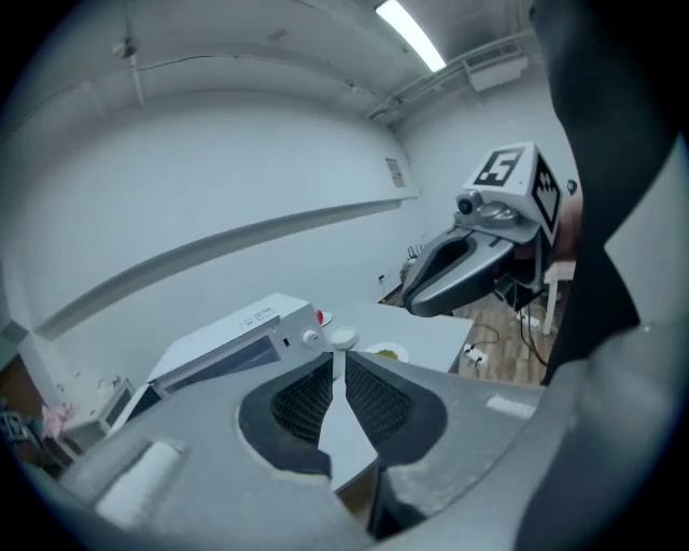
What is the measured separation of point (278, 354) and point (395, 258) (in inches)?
100.31

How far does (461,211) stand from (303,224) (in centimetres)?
163.6

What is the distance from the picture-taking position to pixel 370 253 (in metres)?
2.259

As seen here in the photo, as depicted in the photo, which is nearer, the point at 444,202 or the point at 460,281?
the point at 460,281

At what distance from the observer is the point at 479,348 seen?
1060 mm

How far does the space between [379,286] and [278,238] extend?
1.567m

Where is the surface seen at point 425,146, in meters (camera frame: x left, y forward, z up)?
(-1.634, 2.516, 2.478)

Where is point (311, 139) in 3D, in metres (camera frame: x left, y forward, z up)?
(0.352, 1.551, 1.542)

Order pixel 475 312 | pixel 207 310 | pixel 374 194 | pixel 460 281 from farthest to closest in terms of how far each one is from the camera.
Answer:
pixel 374 194, pixel 475 312, pixel 207 310, pixel 460 281

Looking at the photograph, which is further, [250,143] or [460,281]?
[250,143]

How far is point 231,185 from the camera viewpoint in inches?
43.21

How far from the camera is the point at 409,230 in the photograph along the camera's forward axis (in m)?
2.919

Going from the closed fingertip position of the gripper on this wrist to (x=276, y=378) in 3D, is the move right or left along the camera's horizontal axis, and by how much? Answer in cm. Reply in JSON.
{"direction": "left", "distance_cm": 4.2}

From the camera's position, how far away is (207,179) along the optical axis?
97.0cm

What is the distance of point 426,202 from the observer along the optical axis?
3.032 metres

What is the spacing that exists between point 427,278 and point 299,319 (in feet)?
1.027

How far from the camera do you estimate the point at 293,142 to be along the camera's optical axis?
4.650 feet

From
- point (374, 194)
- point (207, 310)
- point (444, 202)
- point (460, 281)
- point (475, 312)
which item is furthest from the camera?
point (444, 202)

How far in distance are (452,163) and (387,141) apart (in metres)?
1.291

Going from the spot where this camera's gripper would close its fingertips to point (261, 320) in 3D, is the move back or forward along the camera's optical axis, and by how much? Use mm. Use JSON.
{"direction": "forward", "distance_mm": 267}

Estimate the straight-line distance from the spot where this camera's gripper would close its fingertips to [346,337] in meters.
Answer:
0.495

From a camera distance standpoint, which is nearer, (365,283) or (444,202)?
(365,283)

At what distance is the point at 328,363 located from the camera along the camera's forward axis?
103 millimetres

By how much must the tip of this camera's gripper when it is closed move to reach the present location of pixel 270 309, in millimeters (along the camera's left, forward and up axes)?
(212, 329, -51)

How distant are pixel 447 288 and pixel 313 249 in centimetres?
166.2

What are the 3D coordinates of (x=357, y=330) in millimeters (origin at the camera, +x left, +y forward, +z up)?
(-65, 657, -242)

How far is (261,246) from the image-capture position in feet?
4.507
